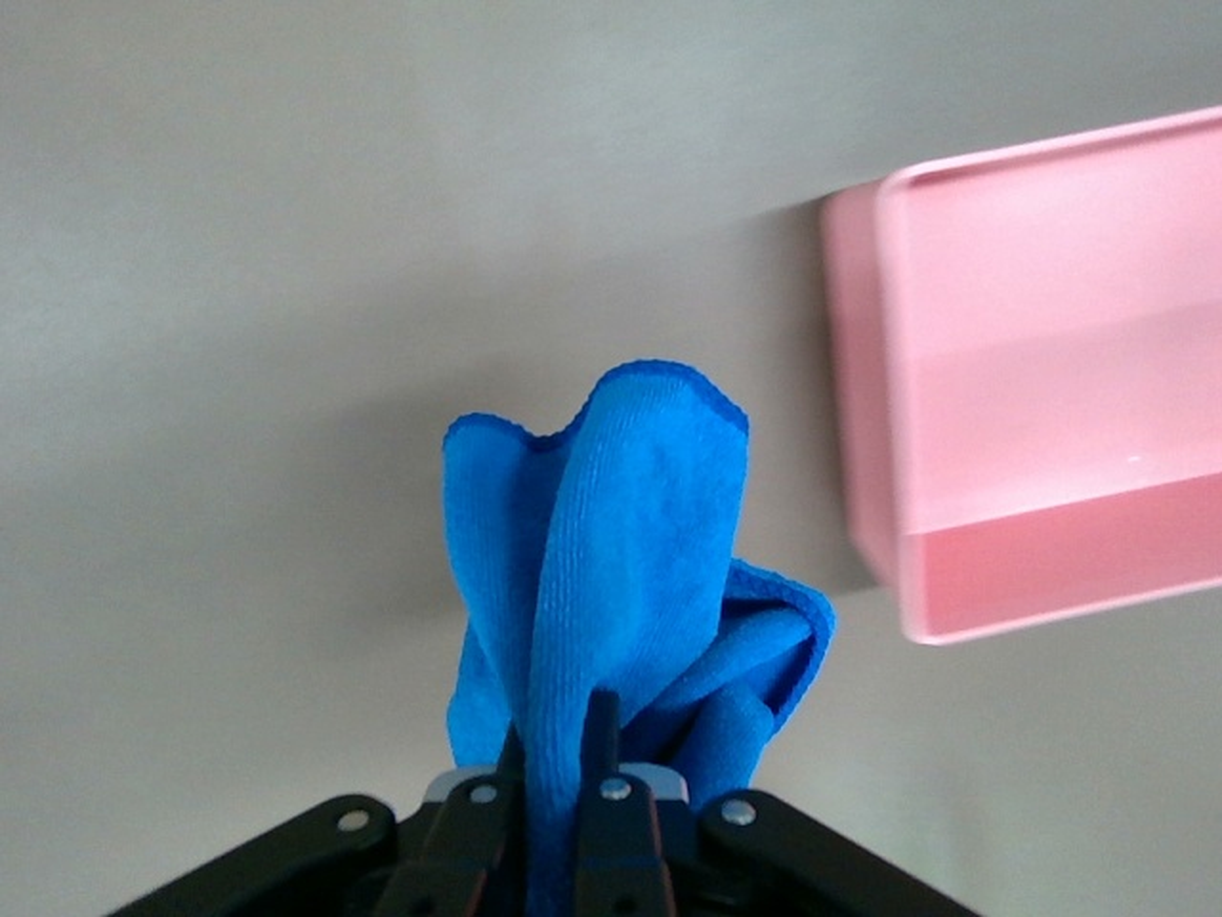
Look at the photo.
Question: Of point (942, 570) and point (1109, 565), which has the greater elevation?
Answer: point (1109, 565)

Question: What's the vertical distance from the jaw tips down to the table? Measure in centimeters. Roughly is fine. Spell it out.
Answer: twenty-eight centimetres

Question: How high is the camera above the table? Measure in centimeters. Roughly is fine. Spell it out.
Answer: forty-one centimetres

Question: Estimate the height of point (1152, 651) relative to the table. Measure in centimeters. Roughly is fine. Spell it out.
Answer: zero centimetres

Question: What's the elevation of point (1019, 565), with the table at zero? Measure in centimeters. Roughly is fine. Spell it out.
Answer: four centimetres

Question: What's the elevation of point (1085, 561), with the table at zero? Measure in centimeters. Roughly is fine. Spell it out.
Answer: four centimetres

